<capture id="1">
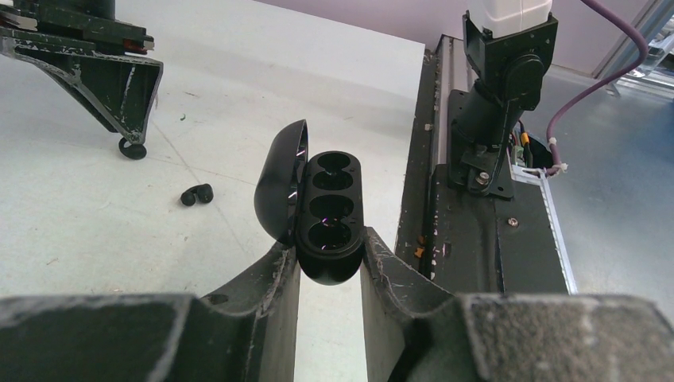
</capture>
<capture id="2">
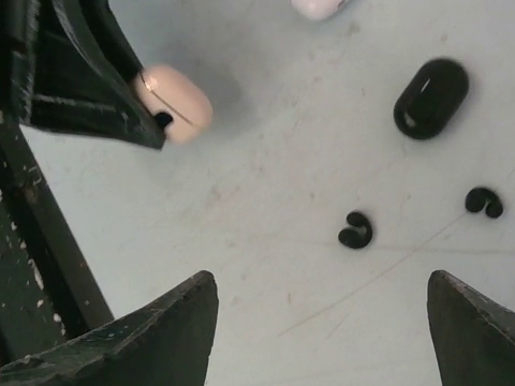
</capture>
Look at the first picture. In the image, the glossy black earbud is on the left.
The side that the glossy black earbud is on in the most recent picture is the right.
